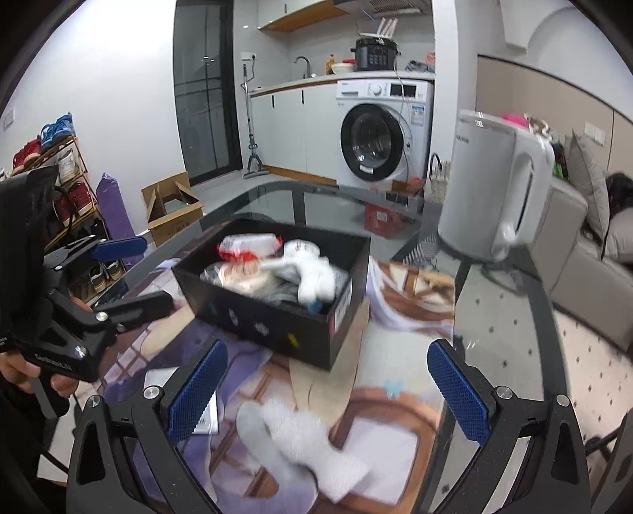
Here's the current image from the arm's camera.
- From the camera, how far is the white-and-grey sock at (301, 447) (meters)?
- 0.152 meters
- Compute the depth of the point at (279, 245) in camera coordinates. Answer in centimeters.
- 26.8 centimeters
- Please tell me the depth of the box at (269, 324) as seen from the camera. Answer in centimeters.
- 19.4 centimeters
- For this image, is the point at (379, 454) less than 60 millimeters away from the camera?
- no
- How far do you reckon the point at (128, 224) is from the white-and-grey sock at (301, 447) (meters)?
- 1.354 meters
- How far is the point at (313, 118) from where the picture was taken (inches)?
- 60.8 inches
